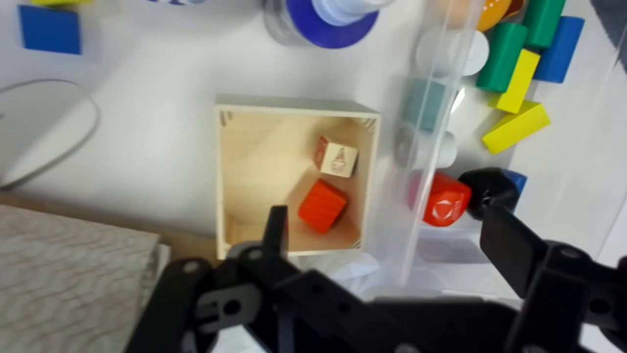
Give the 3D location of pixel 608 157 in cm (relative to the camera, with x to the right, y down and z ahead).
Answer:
(35.8, -2.5, 44.1)

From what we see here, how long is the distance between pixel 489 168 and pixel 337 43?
0.836 ft

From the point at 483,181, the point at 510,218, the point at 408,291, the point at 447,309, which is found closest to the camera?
the point at 447,309

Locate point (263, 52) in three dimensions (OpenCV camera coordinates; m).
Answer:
(-0.046, -0.110, 0.315)

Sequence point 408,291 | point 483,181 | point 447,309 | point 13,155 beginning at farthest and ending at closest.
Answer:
point 408,291 → point 483,181 → point 13,155 → point 447,309

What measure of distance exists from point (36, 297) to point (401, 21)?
0.340m

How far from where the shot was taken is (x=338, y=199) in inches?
13.31

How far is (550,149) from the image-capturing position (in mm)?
418

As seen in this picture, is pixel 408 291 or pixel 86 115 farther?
pixel 408 291

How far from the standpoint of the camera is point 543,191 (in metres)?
0.438

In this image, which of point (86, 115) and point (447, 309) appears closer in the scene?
point (447, 309)

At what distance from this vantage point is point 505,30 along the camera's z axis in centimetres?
32.5

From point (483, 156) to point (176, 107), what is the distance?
1.052ft

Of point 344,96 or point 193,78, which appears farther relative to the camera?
point 344,96

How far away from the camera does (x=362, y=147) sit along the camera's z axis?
0.325m

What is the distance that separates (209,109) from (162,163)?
0.066 metres

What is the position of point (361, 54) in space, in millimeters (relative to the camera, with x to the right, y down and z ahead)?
(42, -115, 336)

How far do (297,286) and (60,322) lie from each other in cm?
15.7

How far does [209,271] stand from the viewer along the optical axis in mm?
107

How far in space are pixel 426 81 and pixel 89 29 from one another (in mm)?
279

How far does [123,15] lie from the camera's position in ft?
0.922

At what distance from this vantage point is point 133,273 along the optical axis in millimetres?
226

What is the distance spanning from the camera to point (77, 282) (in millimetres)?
206
